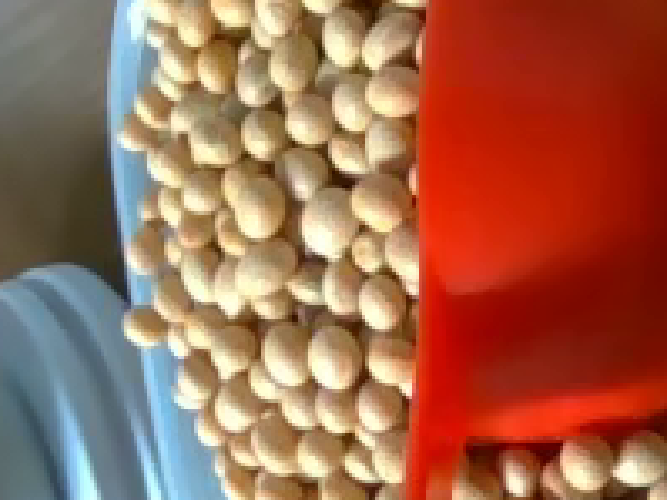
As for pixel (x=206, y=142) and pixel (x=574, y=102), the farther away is pixel (x=206, y=142).
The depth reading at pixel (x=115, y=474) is 305 mm.
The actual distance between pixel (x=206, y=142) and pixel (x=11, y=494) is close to 198 mm.
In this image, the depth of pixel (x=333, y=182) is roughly 137 mm.
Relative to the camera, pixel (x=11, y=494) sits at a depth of 310 mm.
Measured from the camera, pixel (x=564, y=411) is 107 mm away.
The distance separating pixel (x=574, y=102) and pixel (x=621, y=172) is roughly 8 mm.
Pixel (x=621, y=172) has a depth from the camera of 100 mm.
